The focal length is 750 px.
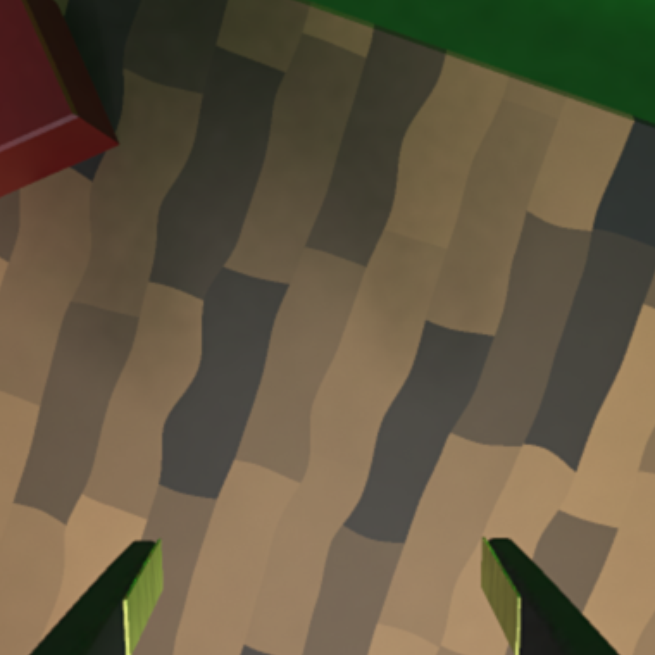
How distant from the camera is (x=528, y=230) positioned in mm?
248

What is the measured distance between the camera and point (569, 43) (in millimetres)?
708

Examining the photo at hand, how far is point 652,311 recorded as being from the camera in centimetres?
25.1

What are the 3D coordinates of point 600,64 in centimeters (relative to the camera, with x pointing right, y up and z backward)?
(25.6, 24.5, -73.1)

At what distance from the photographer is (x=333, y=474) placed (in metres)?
0.252

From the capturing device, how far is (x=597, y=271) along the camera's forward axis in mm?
250

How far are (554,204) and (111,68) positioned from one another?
0.482 feet

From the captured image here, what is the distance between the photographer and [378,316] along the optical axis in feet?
0.817

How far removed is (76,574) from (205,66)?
17.4cm

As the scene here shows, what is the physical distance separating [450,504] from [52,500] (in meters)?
0.136

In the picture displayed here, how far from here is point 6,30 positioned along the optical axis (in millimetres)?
196

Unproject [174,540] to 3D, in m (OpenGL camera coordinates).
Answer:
(-0.052, -0.073, -0.253)

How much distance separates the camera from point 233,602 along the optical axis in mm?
255

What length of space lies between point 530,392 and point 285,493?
0.089 metres

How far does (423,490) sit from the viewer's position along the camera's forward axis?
9.99 inches

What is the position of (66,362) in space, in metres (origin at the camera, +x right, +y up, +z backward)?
(-0.087, -0.012, -0.247)

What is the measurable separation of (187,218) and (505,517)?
0.147 metres
